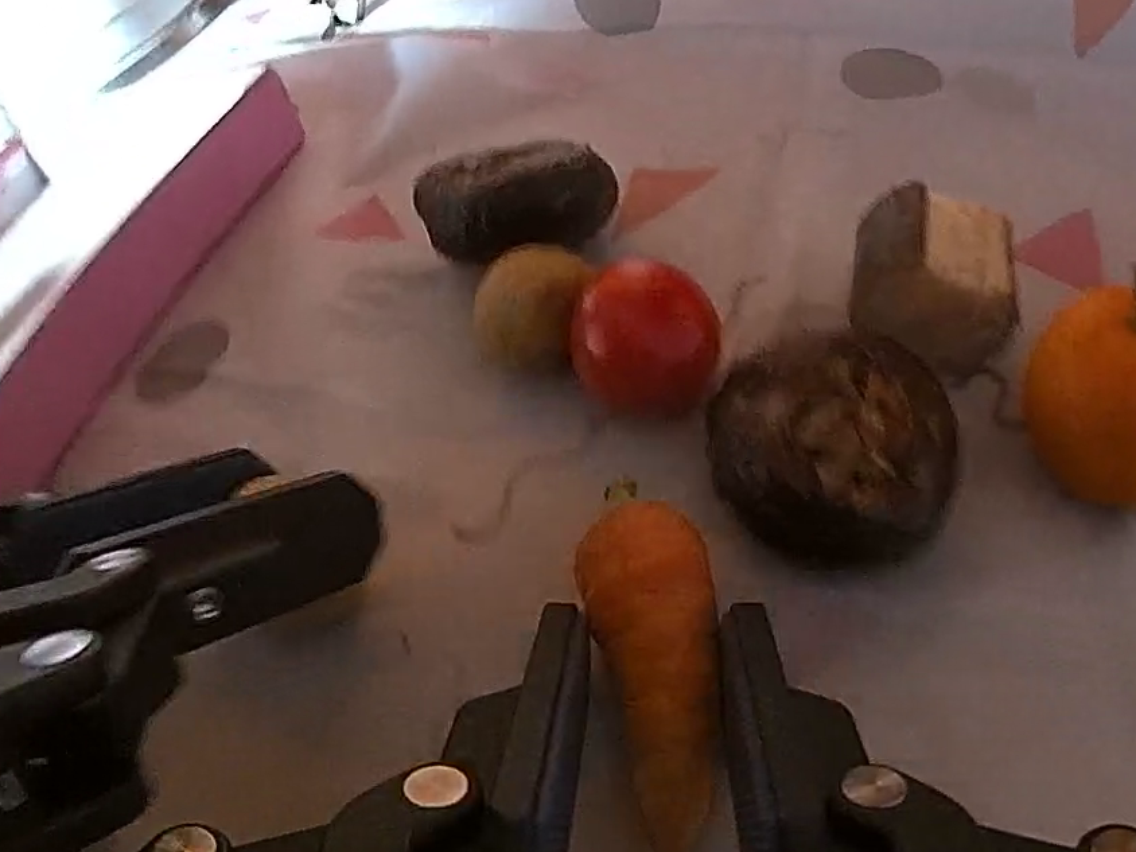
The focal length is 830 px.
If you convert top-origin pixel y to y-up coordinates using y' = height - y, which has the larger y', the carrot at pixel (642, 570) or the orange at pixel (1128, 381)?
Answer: the orange
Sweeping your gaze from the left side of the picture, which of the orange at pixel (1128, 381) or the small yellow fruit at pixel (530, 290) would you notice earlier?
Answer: the small yellow fruit
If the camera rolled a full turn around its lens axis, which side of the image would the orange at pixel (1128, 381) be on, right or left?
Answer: right
